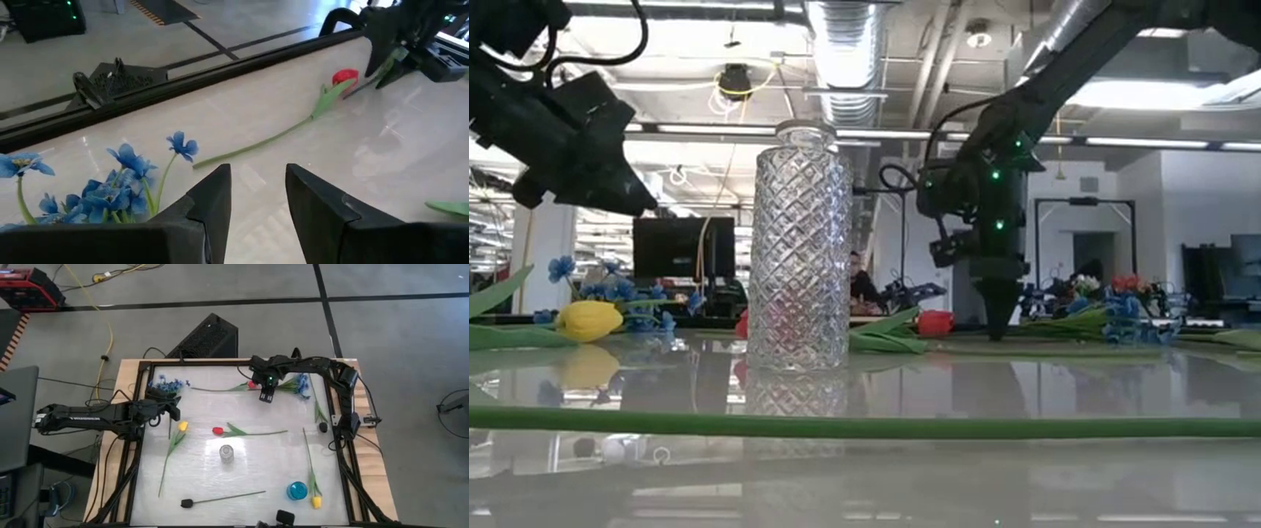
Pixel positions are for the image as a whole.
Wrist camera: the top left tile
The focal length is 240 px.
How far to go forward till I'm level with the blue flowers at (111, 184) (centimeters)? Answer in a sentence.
The axial distance from the jaws to the blue flowers at (111, 184) is 8.9 cm.

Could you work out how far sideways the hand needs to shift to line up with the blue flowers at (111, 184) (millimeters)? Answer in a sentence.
The horizontal offset in the image from the tool tip to the blue flowers at (111, 184) is 125 mm left.

